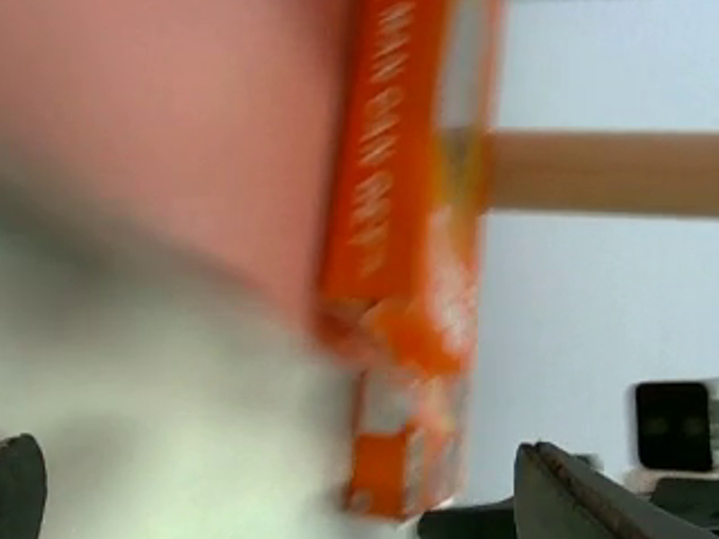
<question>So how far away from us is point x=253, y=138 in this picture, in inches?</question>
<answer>7 in</answer>
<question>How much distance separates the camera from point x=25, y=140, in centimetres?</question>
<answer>11 cm</answer>
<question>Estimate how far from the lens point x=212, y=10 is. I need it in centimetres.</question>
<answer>15 cm</answer>
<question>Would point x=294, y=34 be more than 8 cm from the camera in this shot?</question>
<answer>Yes</answer>
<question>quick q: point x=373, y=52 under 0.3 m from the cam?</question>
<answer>Yes</answer>
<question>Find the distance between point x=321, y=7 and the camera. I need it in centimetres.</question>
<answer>21 cm</answer>
